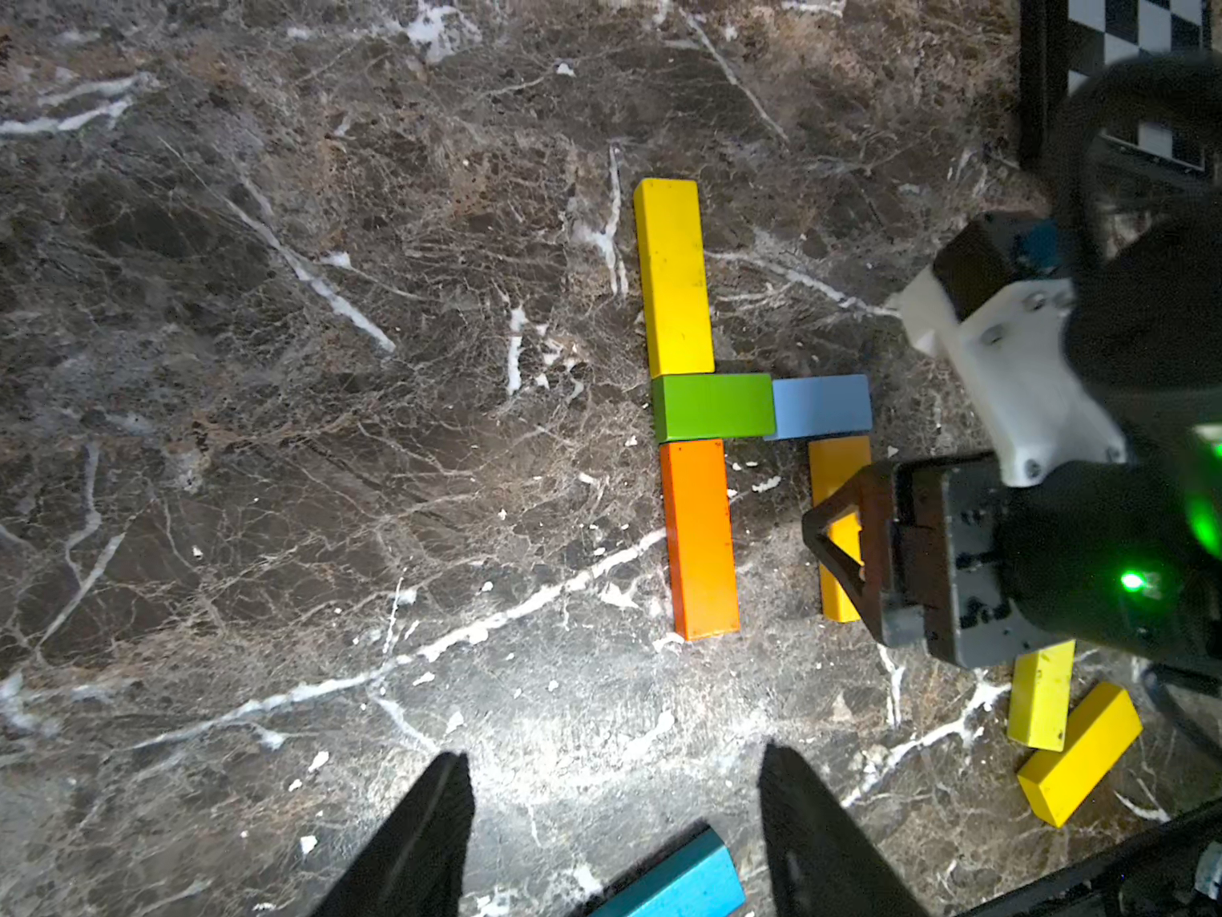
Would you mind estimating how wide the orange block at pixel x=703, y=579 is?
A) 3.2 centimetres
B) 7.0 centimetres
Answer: A
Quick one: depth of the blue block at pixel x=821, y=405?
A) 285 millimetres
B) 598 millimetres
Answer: A
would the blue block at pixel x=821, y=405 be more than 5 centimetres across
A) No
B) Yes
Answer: A
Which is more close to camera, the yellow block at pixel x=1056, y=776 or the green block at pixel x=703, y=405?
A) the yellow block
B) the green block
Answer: B
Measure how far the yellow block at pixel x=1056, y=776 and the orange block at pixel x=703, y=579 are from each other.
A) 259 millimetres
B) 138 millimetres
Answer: A
